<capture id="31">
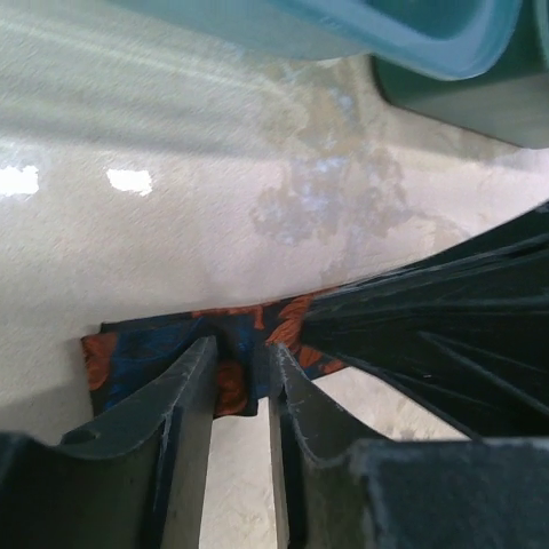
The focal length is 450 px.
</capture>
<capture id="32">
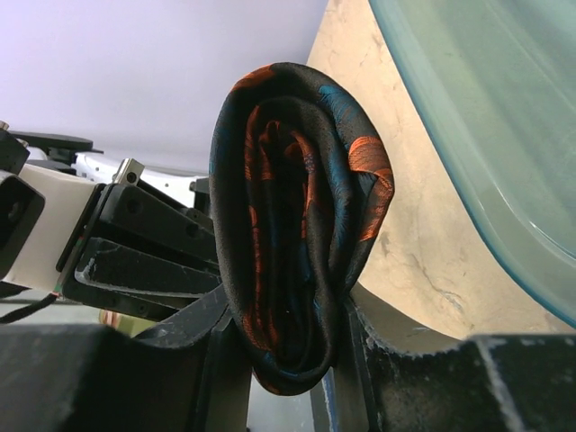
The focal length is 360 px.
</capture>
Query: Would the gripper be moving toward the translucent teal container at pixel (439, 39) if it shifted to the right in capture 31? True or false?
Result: True
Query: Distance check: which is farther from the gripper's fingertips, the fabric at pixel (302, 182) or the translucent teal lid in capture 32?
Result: The translucent teal lid
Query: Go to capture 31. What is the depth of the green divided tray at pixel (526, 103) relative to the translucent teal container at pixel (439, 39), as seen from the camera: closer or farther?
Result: Farther
